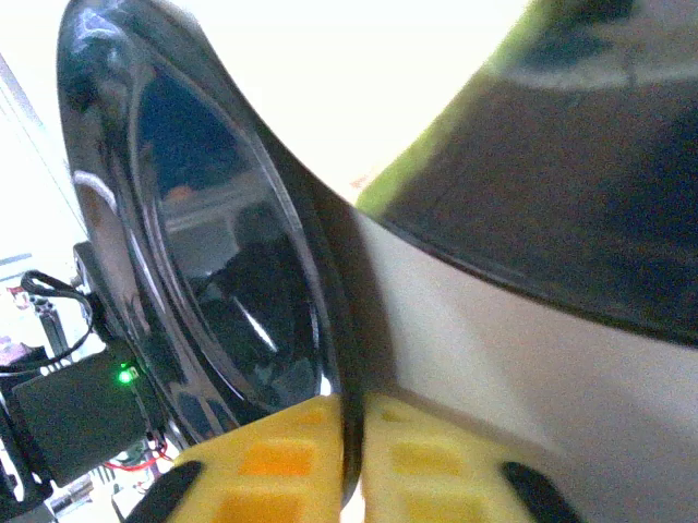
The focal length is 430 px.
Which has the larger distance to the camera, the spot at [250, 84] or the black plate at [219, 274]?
black plate at [219, 274]
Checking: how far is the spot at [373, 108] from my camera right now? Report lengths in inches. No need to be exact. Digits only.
2
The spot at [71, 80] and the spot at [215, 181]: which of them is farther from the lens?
spot at [71, 80]
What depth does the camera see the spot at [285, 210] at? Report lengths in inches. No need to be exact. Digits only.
3
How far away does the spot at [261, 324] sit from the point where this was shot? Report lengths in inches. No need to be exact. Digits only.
4
